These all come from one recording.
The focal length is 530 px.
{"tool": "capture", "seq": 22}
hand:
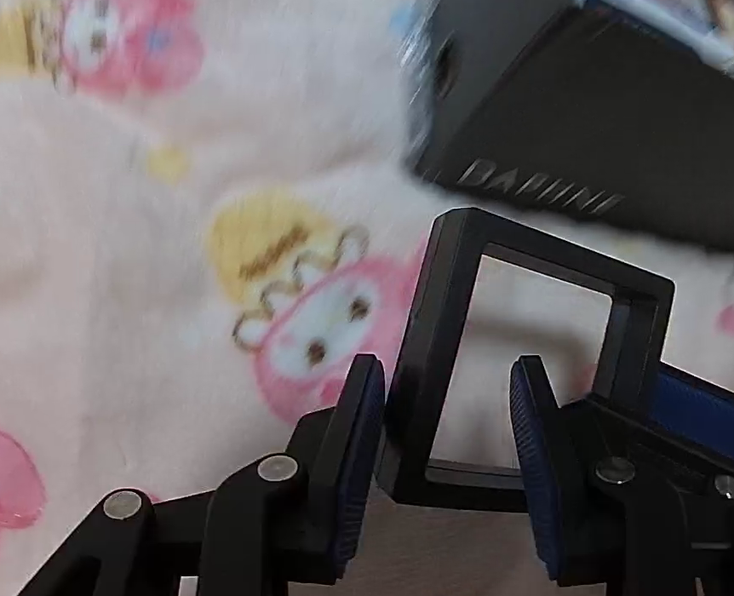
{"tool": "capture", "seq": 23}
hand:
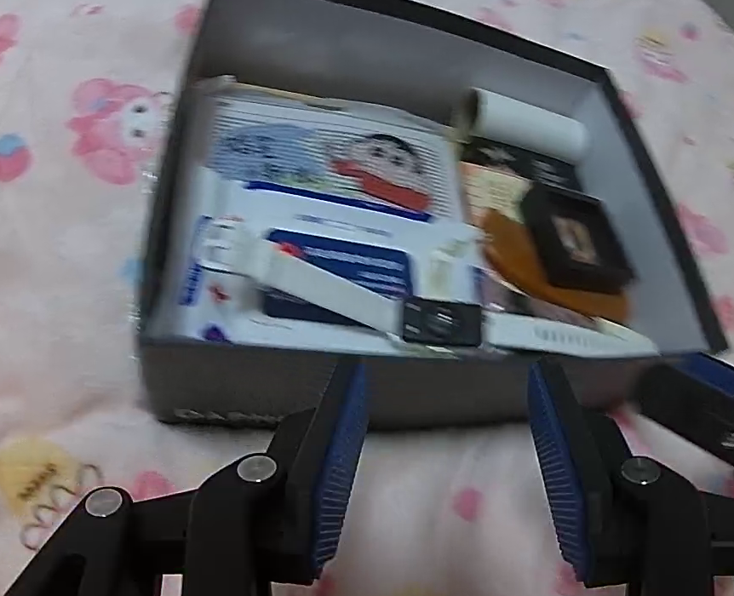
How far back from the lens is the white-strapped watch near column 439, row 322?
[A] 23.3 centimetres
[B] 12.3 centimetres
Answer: A
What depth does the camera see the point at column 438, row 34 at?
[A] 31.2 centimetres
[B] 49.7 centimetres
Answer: A
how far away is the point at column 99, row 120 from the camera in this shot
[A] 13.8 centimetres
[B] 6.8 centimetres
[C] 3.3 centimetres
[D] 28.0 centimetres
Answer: D
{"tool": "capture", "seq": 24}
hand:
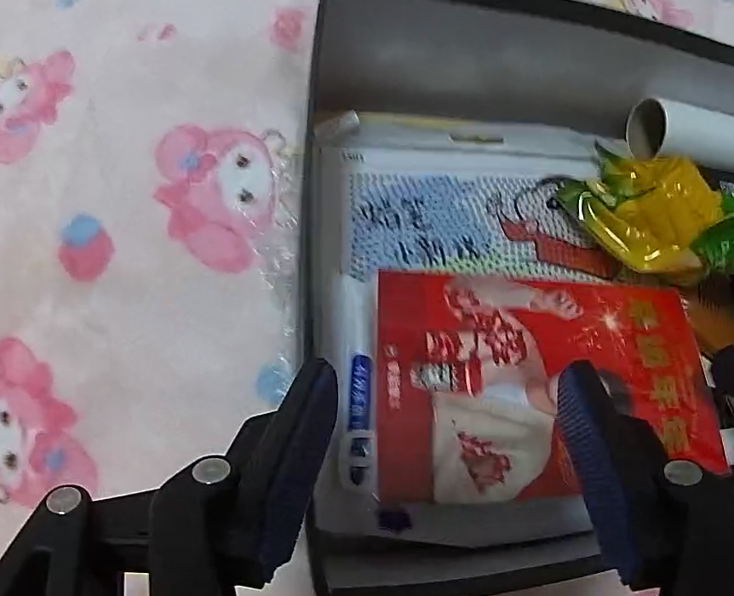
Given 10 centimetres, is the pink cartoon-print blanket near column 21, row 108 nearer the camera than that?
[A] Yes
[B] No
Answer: B
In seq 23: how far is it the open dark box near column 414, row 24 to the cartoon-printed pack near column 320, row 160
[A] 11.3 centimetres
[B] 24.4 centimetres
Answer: A
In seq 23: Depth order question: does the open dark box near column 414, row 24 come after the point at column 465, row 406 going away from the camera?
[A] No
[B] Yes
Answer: B
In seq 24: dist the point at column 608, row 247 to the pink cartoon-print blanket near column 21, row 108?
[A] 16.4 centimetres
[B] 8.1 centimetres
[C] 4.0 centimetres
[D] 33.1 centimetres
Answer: D
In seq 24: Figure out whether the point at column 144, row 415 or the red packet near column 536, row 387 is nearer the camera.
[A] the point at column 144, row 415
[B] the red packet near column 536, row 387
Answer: B
